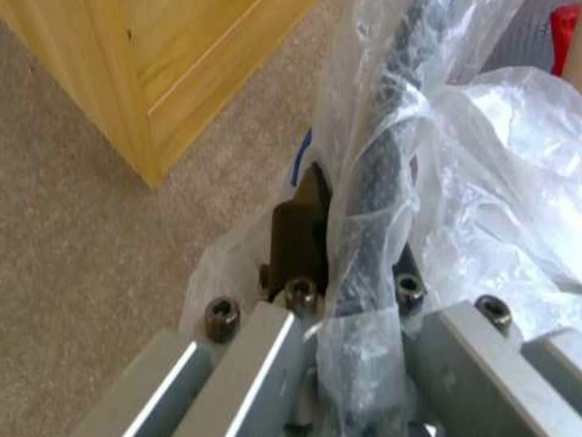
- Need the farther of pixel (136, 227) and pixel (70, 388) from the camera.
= pixel (136, 227)
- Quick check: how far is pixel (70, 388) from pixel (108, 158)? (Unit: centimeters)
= 19.6
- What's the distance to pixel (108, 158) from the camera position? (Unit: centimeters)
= 46.4
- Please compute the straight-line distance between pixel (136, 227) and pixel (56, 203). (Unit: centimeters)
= 9.2
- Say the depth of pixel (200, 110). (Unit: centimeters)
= 45.5
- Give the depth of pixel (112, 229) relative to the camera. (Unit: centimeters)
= 43.6
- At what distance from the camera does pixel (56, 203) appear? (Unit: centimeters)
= 43.7
